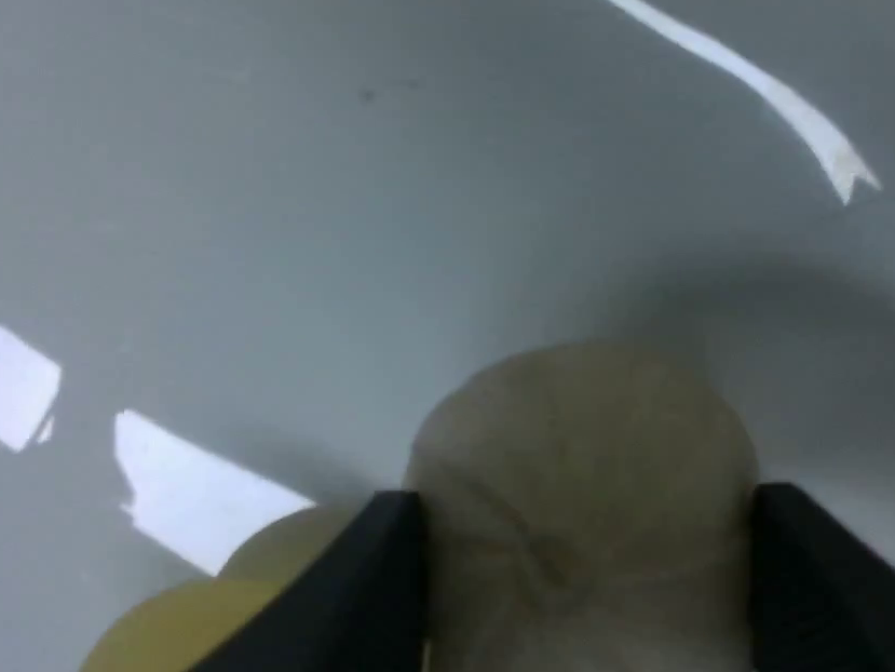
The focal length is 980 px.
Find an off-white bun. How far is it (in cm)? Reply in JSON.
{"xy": [581, 473], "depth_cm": 11.3}
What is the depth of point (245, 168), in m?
0.163
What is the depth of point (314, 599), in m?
0.089
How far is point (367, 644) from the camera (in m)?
0.090
